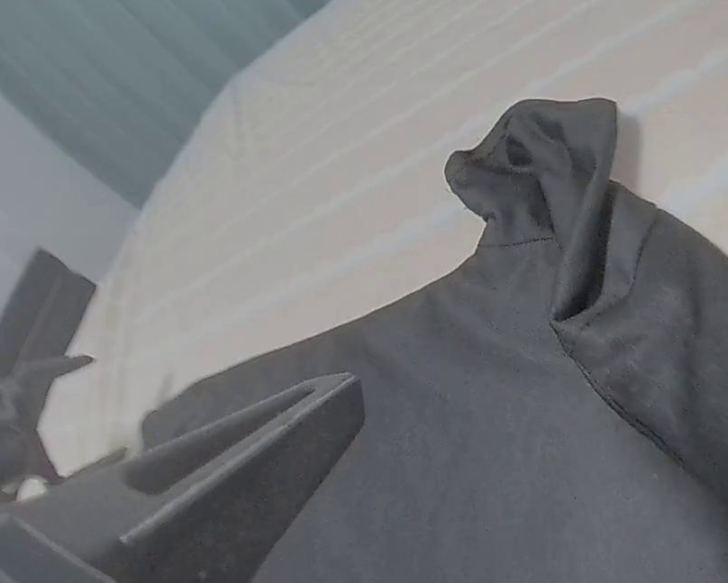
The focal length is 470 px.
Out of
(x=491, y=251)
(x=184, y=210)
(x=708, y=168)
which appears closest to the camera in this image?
(x=708, y=168)

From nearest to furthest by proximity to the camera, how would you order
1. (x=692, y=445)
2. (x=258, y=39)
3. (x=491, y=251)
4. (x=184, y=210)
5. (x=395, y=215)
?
1. (x=692, y=445)
2. (x=491, y=251)
3. (x=395, y=215)
4. (x=184, y=210)
5. (x=258, y=39)

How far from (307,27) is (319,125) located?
27.63 inches

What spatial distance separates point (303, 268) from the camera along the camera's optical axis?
414 mm

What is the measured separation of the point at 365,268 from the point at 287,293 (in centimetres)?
9.4

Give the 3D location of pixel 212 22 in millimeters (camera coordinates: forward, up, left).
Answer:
(1584, 905, 616)

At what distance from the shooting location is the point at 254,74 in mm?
1196

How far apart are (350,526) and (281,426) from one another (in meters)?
0.185

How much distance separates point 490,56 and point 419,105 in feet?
0.270

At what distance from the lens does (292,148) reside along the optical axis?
0.605 metres

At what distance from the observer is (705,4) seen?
0.683 ft

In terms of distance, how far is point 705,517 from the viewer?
0.414ft

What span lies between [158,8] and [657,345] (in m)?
1.961

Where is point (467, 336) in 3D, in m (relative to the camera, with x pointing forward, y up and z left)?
(0.240, -0.024, -0.050)

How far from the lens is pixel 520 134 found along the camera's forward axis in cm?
24.9

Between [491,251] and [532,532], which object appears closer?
[532,532]

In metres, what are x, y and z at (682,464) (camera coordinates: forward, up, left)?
(0.138, -0.067, -0.101)

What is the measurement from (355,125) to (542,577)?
444 millimetres

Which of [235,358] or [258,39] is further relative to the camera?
[258,39]

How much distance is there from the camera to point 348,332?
31.7 cm

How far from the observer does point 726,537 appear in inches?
4.65

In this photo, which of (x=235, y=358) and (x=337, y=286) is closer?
(x=337, y=286)

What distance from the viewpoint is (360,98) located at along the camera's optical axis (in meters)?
0.532
